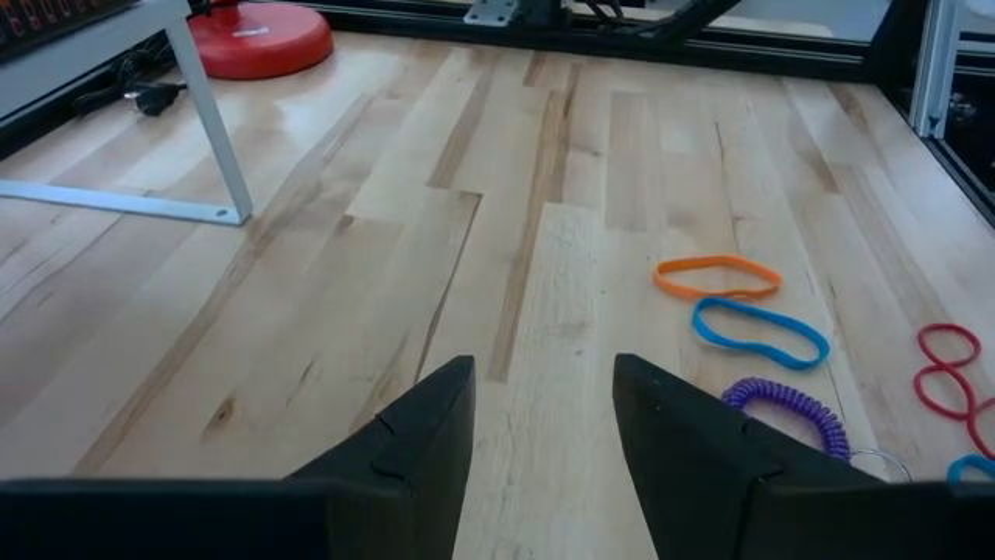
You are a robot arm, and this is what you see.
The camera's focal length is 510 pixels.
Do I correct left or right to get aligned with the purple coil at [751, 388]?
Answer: right
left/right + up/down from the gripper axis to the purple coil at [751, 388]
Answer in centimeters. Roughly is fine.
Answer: right: 11 centimeters, then down: 8 centimeters
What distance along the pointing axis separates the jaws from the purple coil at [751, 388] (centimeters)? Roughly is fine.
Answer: 12 centimeters
